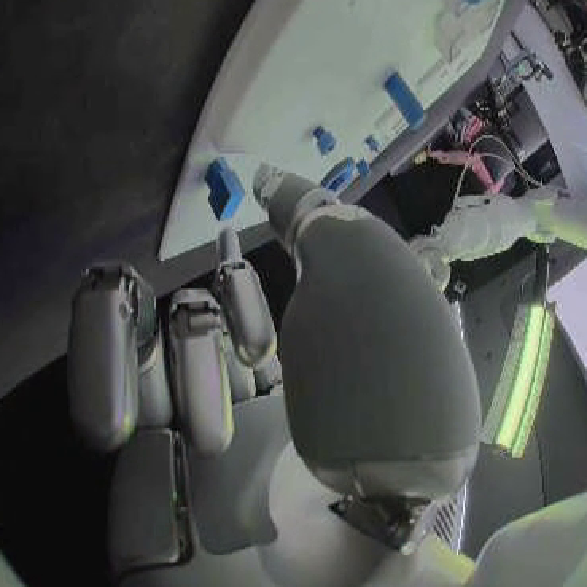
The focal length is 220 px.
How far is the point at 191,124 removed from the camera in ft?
0.29

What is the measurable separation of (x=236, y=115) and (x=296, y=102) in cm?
3.7

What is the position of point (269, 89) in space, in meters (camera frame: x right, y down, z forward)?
(-0.011, -0.073, 0.078)

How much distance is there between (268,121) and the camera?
9.6cm

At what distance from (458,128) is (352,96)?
1516mm

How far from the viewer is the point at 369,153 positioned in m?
0.32

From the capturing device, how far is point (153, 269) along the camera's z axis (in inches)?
7.10

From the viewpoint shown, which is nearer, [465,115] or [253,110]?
[253,110]

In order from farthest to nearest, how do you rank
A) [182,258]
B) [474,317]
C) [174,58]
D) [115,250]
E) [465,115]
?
[474,317], [465,115], [182,258], [115,250], [174,58]

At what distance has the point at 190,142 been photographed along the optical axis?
97 mm

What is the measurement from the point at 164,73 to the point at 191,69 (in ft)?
0.04

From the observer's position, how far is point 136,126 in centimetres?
6.8

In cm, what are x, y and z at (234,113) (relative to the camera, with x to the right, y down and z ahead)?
(-2.6, -6.3, 7.9)

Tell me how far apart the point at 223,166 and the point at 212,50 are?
0.185 feet

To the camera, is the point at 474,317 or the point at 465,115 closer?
the point at 465,115

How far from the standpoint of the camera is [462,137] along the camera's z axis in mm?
979

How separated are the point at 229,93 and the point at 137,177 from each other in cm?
6.2

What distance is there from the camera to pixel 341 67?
8.9 cm

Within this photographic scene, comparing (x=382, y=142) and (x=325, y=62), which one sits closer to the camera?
(x=325, y=62)

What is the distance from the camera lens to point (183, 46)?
0.05m

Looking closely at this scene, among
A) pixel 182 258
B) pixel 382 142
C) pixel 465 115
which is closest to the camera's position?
pixel 182 258

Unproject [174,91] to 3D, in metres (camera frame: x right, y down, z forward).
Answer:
(-0.052, -0.069, 0.068)

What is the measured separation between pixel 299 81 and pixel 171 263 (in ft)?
0.59
